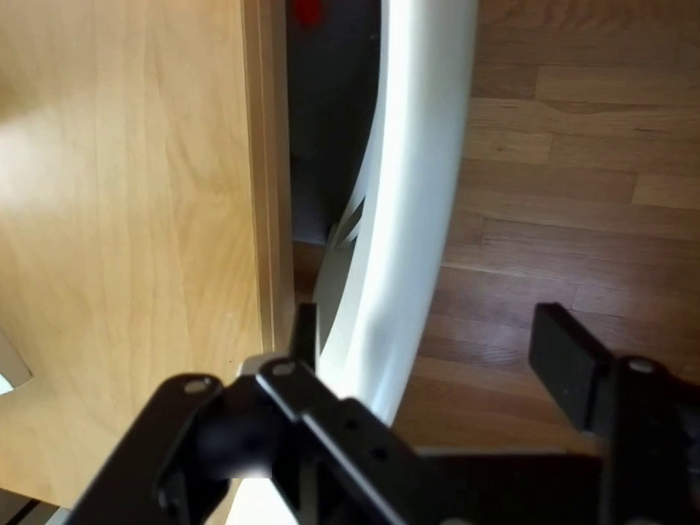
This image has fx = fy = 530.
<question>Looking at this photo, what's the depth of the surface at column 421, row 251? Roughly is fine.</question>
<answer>153 mm</answer>
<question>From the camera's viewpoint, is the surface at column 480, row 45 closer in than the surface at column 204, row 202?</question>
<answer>No</answer>
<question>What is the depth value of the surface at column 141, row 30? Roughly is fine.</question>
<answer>317 mm</answer>
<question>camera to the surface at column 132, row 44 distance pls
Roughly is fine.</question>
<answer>322 mm</answer>
